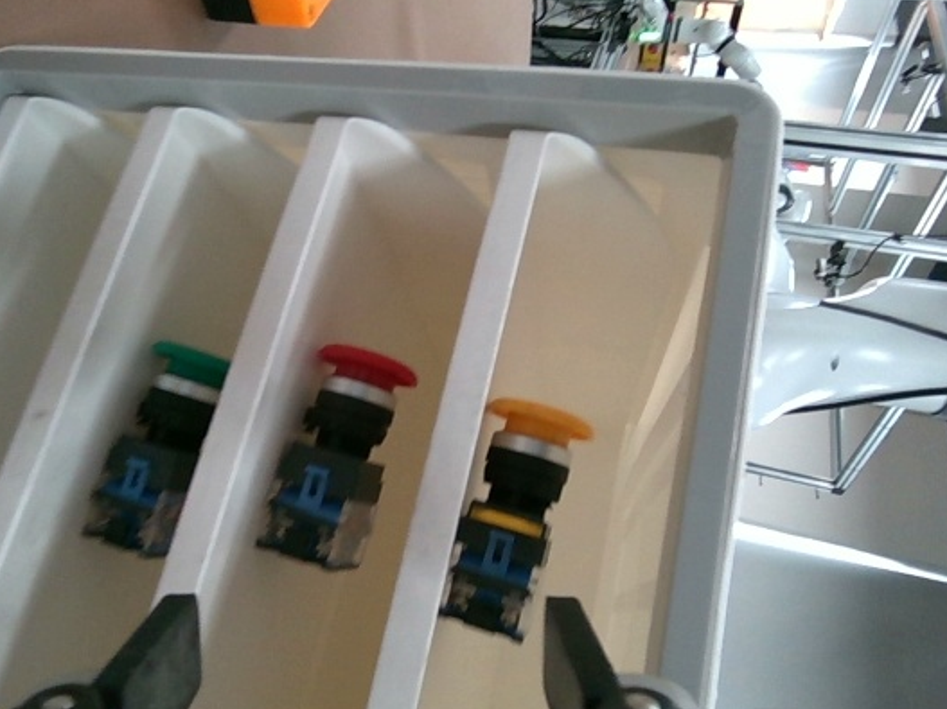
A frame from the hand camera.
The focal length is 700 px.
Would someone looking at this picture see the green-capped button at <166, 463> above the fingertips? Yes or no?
Yes.
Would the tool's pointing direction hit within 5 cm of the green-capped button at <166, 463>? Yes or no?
No
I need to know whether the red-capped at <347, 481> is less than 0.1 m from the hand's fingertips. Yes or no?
Yes
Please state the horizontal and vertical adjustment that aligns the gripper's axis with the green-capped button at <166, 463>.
Move the gripper 3.2 in left and 1.0 in up.
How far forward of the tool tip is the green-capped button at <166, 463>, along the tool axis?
3.6 in in the pointing direction.
